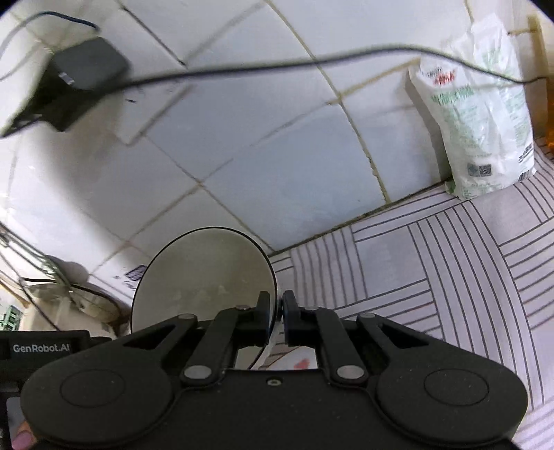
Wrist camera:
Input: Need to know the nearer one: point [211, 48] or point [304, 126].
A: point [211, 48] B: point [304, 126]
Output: A: point [211, 48]
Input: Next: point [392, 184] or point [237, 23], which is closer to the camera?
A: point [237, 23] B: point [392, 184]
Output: A: point [237, 23]
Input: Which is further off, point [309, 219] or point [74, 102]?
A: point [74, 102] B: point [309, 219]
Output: B: point [309, 219]
